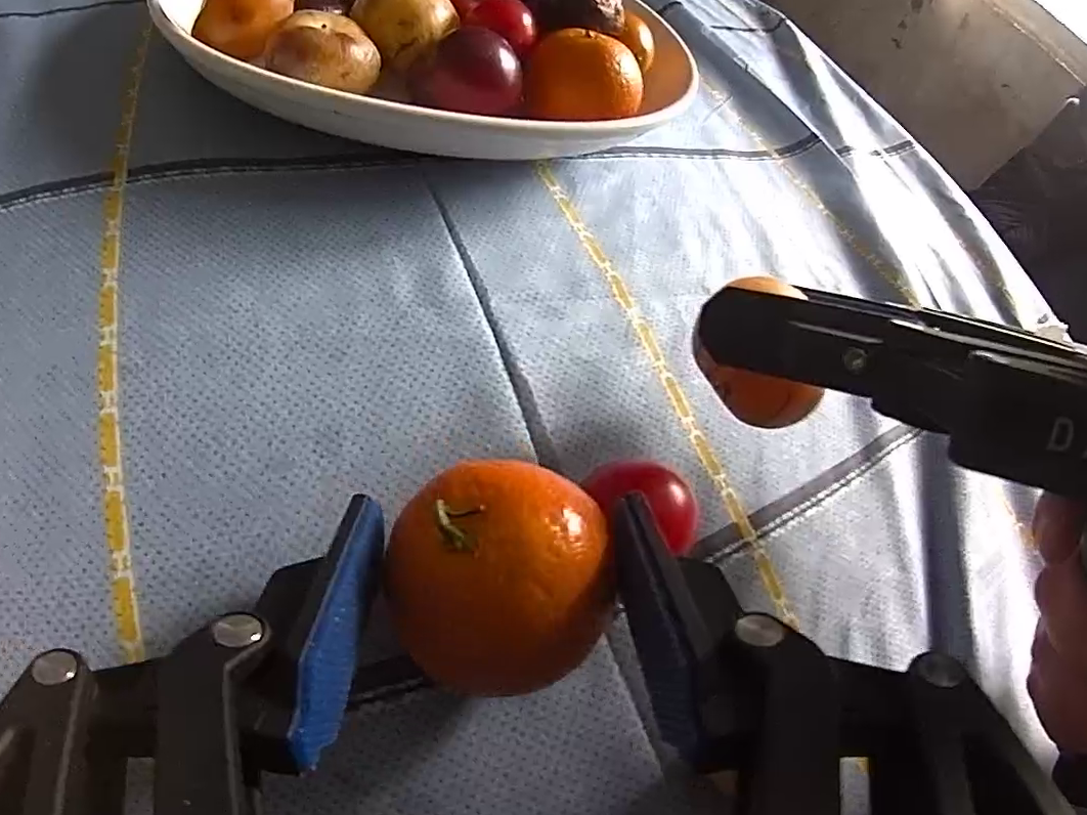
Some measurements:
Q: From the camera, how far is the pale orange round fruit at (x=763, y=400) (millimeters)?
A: 144
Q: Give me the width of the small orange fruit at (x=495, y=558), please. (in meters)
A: 0.039
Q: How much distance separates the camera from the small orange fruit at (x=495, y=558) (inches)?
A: 3.9
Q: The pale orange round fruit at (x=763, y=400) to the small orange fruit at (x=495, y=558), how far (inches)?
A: 3.2
